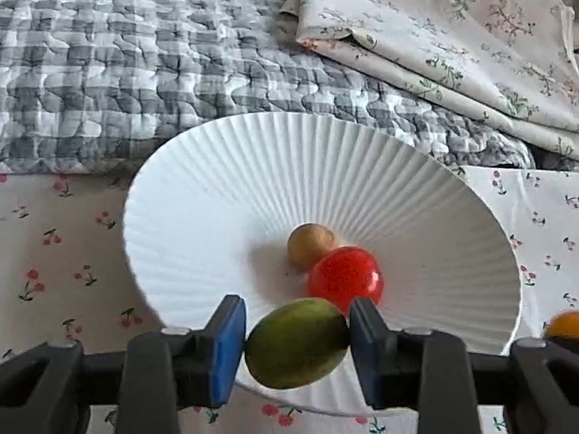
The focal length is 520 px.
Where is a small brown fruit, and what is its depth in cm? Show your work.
Pixel: (312, 244)
Endpoints: (288, 262), (327, 228)
Size in the image = sqrt((327 - 288)**2 + (262 - 228)**2) = 52 px
Actual size ~ 2.9 cm
Distance from the camera = focal length * actual size / size in the image = 520 * 2.9 / 52 = 29.0 cm
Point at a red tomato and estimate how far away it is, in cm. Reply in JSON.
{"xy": [344, 279], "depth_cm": 25.9}
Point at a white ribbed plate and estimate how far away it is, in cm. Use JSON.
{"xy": [200, 197], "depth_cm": 28.9}
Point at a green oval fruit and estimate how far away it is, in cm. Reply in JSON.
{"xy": [297, 344], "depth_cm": 13.7}
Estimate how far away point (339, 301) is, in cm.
25.7
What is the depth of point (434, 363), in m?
0.09
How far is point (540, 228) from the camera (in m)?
0.36
